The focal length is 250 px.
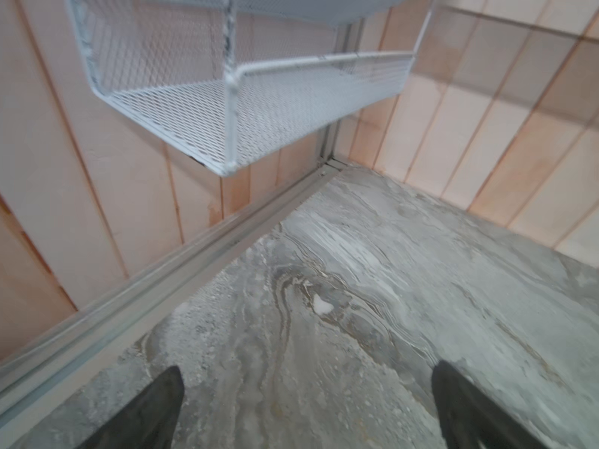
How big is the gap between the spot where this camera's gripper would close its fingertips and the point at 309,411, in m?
0.112

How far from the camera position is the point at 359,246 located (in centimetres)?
30.8

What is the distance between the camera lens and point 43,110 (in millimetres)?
176

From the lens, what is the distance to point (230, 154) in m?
0.123

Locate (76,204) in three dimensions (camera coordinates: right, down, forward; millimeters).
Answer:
(-183, -15, 215)

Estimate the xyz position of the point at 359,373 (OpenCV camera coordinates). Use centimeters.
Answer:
(4.9, 11.4, 20.0)

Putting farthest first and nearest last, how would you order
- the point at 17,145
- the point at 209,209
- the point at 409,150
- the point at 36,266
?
the point at 409,150, the point at 209,209, the point at 36,266, the point at 17,145

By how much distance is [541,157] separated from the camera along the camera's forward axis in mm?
361

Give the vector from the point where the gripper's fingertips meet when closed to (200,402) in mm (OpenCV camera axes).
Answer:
(-71, 62, 82)

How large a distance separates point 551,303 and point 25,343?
533 mm

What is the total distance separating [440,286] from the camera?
279mm

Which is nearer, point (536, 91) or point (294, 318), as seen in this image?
point (294, 318)

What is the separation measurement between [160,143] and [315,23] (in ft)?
0.806

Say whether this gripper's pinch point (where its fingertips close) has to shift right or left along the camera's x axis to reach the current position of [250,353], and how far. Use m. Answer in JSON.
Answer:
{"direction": "left", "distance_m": 0.042}

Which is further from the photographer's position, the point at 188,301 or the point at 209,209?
the point at 209,209

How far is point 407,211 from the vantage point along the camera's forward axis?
1.239 ft

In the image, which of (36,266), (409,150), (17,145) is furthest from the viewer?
(409,150)

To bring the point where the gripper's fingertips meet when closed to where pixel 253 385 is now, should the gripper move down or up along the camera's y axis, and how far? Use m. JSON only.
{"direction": "down", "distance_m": 0.059}

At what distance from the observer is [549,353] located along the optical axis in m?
0.234

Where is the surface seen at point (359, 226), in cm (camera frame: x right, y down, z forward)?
(8.1, 0.3, 33.6)

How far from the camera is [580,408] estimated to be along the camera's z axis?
0.201 meters

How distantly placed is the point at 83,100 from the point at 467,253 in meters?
0.422

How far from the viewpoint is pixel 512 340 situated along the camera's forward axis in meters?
0.240

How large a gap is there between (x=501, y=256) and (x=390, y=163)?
238 millimetres

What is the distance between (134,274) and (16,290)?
0.299 ft

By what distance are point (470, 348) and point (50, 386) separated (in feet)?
1.138

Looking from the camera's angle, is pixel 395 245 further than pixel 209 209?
No
